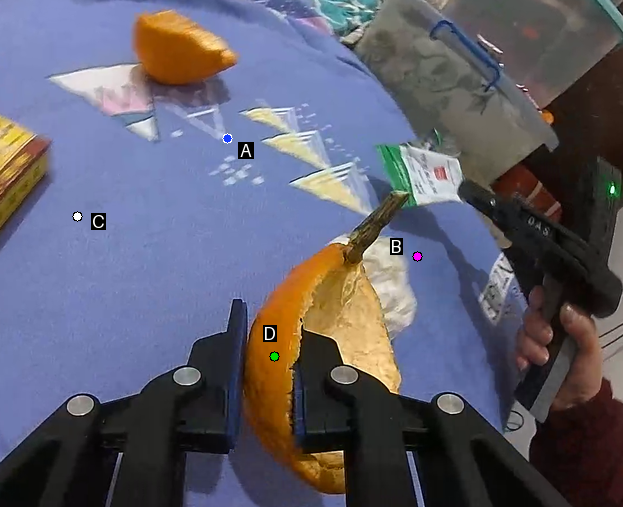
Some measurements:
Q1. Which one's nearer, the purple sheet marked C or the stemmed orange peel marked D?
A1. the stemmed orange peel

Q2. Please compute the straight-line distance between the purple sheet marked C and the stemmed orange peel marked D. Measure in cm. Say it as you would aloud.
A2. fourteen centimetres

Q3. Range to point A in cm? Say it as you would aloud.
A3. twenty-five centimetres

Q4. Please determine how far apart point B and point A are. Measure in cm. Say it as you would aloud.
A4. nineteen centimetres

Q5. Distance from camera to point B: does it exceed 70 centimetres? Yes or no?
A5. no

